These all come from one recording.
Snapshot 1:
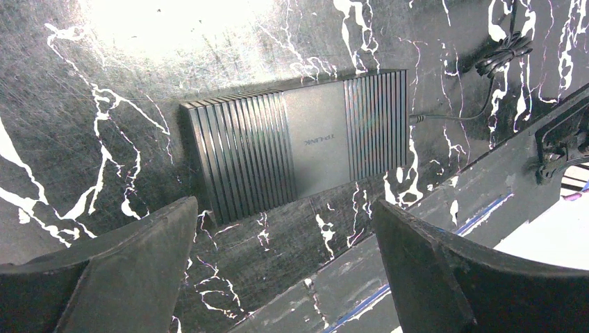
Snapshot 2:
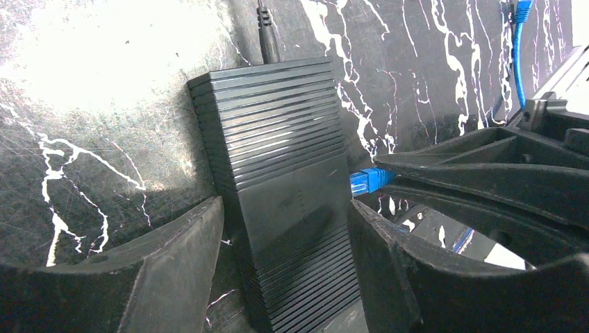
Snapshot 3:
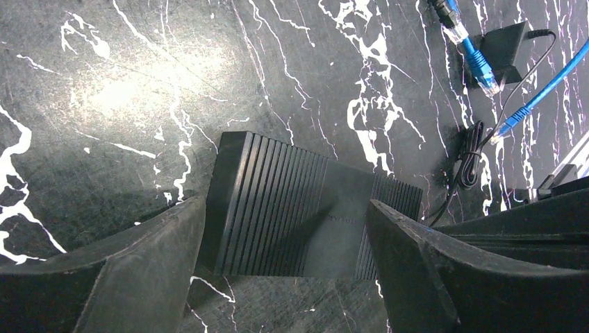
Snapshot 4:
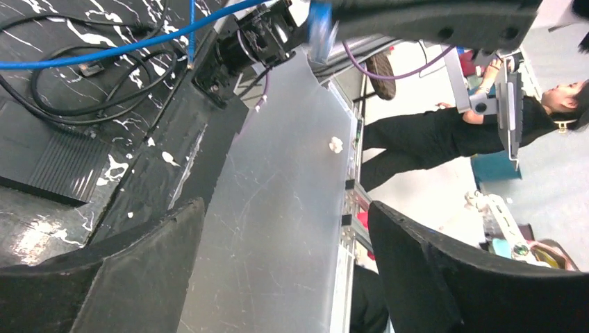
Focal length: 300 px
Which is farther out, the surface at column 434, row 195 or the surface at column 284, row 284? surface at column 434, row 195
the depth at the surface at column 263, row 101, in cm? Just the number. 59.9
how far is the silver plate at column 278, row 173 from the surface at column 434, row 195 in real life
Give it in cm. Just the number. 211.4
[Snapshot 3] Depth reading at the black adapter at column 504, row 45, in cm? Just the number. 27.4
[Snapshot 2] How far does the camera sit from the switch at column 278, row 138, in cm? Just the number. 13.9
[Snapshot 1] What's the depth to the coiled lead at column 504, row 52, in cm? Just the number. 26.4
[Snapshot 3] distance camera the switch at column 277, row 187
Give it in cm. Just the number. 14.5
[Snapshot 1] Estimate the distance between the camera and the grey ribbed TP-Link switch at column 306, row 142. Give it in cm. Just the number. 17.3
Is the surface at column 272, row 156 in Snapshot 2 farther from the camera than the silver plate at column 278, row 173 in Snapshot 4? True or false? false
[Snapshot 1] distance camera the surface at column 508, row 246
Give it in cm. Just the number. 36.0
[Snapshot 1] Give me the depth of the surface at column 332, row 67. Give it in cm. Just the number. 19.7
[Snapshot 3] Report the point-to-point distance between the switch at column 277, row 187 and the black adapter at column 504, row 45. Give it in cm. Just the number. 27.0
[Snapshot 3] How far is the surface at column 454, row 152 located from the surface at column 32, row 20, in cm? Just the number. 30.4
